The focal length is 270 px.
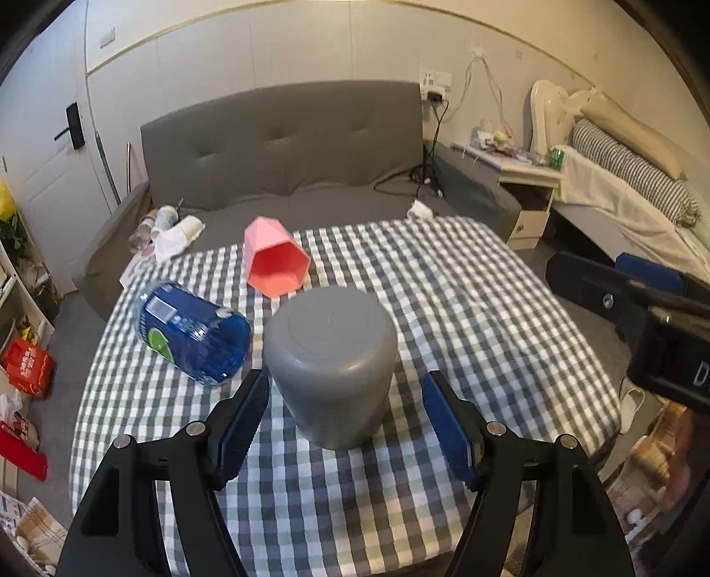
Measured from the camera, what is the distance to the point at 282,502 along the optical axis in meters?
0.147

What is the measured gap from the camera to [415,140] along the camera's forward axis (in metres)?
0.953

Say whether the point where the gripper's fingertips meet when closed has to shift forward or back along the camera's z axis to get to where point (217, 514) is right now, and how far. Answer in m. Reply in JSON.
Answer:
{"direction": "back", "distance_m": 0.087}

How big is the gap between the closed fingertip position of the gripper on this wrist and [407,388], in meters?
0.100

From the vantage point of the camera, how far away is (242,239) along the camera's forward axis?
30.66 inches

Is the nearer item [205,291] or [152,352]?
[152,352]

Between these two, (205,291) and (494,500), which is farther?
(205,291)

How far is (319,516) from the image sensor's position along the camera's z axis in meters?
0.141

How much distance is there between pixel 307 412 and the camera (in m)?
0.135

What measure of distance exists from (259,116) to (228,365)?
97.9 centimetres

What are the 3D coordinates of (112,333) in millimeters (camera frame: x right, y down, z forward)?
(-301, 37, 256)

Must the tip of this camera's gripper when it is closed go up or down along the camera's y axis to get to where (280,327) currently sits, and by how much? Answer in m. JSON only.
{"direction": "up", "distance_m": 0.024}

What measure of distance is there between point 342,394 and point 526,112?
68.18 inches

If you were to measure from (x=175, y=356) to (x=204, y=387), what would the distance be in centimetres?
4.5

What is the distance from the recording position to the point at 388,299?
11.24 inches

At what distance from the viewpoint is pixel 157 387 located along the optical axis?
0.688ft

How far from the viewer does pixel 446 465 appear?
160 millimetres

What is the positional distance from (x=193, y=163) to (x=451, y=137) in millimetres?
1170

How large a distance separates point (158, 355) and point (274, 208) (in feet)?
2.560

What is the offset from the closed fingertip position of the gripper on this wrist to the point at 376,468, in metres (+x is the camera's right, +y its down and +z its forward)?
(0.022, 0.080, 0.035)

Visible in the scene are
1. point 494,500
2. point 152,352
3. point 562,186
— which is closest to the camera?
point 494,500

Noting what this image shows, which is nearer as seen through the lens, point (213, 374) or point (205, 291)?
point (213, 374)

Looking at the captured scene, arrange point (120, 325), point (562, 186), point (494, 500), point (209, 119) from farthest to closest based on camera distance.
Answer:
point (562, 186) > point (209, 119) > point (120, 325) > point (494, 500)

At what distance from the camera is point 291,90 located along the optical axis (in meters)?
0.767

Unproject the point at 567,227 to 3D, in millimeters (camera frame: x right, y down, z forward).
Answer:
(1432, -499, 1271)

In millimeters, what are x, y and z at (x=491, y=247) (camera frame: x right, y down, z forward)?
(216, -85, 355)

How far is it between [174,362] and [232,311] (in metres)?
0.068
